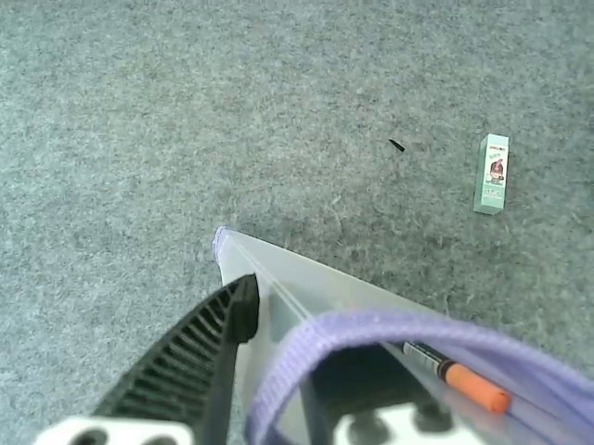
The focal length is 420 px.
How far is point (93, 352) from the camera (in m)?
0.265
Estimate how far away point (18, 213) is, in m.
0.267
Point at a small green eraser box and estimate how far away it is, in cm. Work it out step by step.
Position in the image: (489, 194)
Opposite edges: (488, 213), (495, 134)
Span in pixels = sqrt((495 - 488)^2 + (213 - 134)^2) = 79 px
Real span: about 5.4 cm
Depth = focal length * real span / span in pixels = 420 * 5.4 / 79 = 28.7 cm
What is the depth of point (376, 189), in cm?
28.7
